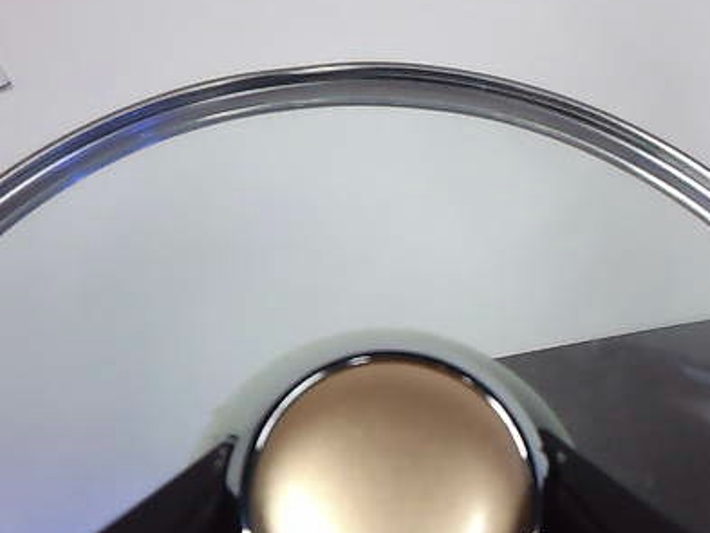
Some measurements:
1. What's the distance from my viewpoint to point 85,167? A rough figure will do. Answer in a sentence.
The camera sees point 85,167 at a depth of 8 inches.
2. Between point 504,107 and point 662,47, what's the distance? A rough figure will do. Answer in a sentence.
The real-world distance between point 504,107 and point 662,47 is approximately 24 inches.
3. what is distance between point 85,167 and point 430,526
A rough figure will do. Answer in a sentence.
In the real scene, point 85,167 and point 430,526 are separated by 5 inches, point to point.
4. Taking depth into account, what's the distance between point 241,459 and point 320,100? A rough figure will do. Answer in a sentence.
Measured in 3D, the distance from point 241,459 to point 320,100 is 4 inches.
5. Is point 662,47 nearer the camera than point 320,100 is?
no
6. Given point 430,526 and point 504,107, return the one farther from the camera. Answer in a sentence.
Of point 430,526 and point 504,107, the camera is farther from point 504,107.
7. What is the depth value of point 33,69? A rough figure will do. Answer in a sentence.
Looking through the camera, point 33,69 is about 33 inches away.
